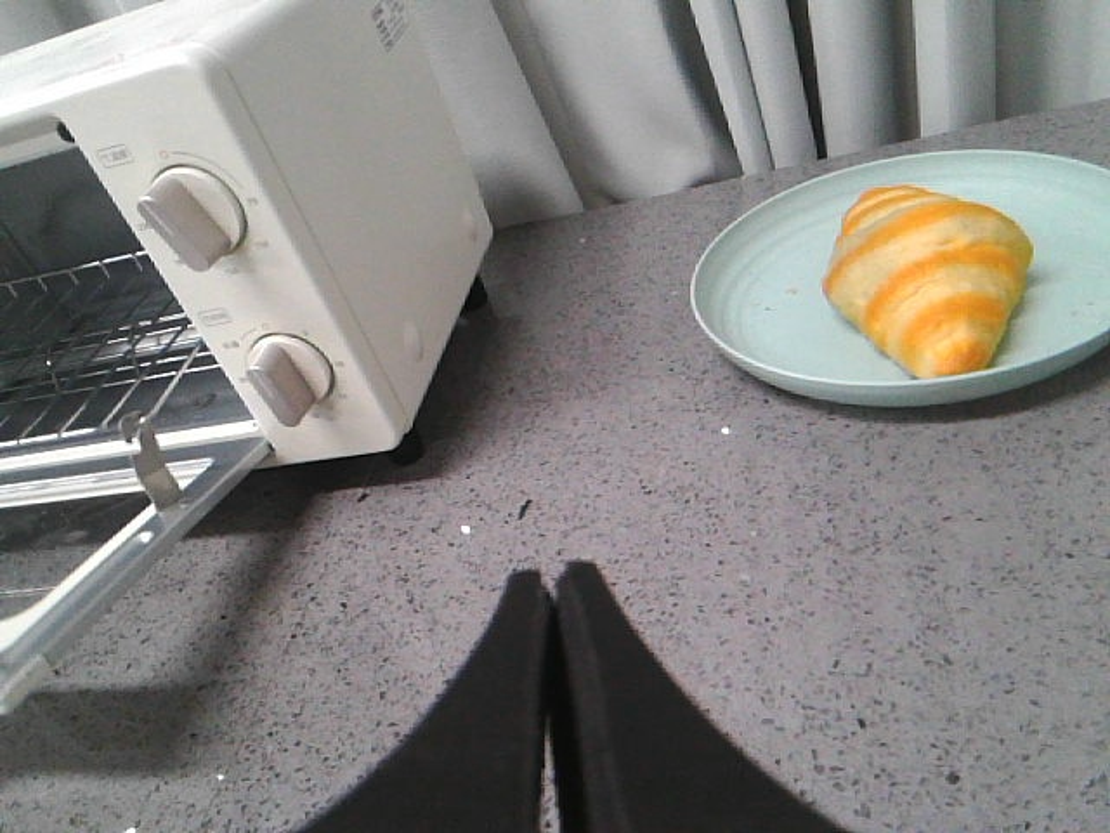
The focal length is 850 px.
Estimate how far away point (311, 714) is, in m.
0.315
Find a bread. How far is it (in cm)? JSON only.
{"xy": [927, 268], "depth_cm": 34.5}
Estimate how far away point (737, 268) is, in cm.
45.1
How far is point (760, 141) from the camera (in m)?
0.553
